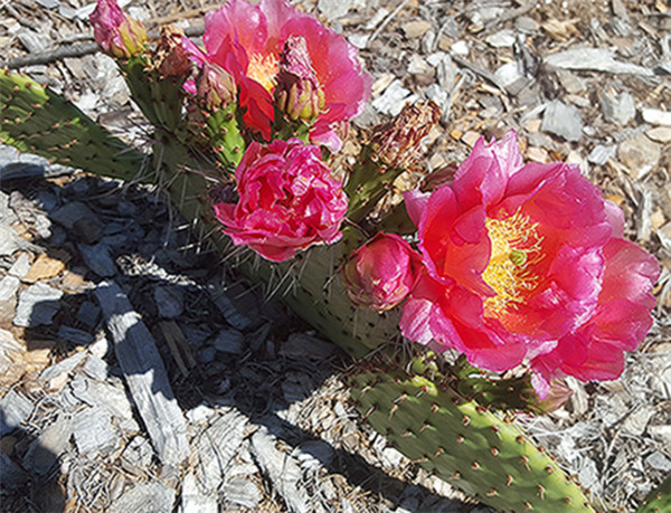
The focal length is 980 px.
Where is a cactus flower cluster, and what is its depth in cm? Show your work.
Position in the image: (525, 269)
Edges: (408, 214), (650, 325)
Apparent size = sqrt((650 - 408)**2 + (325 - 214)**2) = 266 px
Actual size ~ 9.8 cm
Distance = focal length * actual size / apparent size = 980 * 9.8 / 266 = 36.1 cm
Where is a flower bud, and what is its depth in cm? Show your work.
Position in the image: (298, 83)
Edges: (291, 36), (303, 120)
Apparent size = sqrt((303 - 291)**2 + (120 - 36)**2) = 85 px
Actual size ~ 3.2 cm
Distance = focal length * actual size / apparent size = 980 * 3.2 / 85 = 36.9 cm
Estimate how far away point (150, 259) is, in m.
0.530
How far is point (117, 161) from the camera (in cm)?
49.1
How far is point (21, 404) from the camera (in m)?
0.459
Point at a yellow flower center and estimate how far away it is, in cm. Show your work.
Position in the image: (511, 262)
Edges: (502, 313), (519, 212)
Apparent size = sqrt((519 - 502)**2 + (313 - 212)**2) = 102 px
Actual size ~ 3.9 cm
Distance = focal length * actual size / apparent size = 980 * 3.9 / 102 = 37.5 cm
